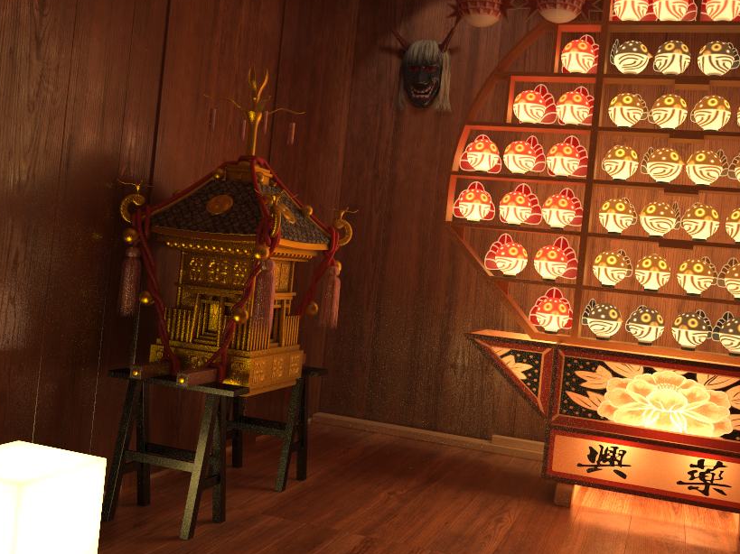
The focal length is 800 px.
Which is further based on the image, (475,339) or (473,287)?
(473,287)

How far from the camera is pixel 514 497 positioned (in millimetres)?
3151

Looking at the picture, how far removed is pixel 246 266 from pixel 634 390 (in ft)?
5.12

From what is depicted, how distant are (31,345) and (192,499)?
0.65m

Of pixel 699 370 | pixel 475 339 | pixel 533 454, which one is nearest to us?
pixel 699 370

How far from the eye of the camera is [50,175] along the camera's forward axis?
240cm

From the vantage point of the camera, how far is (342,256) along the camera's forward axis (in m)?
4.33

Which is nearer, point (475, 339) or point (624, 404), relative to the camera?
point (624, 404)

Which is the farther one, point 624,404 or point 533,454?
point 533,454

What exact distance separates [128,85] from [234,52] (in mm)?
671

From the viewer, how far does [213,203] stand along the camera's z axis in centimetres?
269

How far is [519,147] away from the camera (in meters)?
3.35

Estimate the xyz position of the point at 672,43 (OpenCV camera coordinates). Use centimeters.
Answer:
(122, -94, 314)

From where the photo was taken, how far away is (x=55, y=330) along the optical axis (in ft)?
8.16

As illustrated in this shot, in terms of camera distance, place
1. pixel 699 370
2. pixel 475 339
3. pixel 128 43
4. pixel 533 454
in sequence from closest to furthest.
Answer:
pixel 128 43
pixel 699 370
pixel 475 339
pixel 533 454

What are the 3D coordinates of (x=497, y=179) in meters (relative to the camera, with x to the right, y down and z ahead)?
(0.56, -0.43, 3.45)

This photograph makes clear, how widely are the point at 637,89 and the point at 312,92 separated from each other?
1.58 metres

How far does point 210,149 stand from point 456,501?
1.66 metres

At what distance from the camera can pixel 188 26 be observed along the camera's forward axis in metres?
2.92

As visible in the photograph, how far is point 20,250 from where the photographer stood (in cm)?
233

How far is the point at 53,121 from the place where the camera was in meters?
2.39

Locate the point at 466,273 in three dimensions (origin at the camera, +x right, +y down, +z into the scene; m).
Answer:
(0.50, -0.02, 4.07)

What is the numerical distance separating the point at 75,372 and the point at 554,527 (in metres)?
1.70
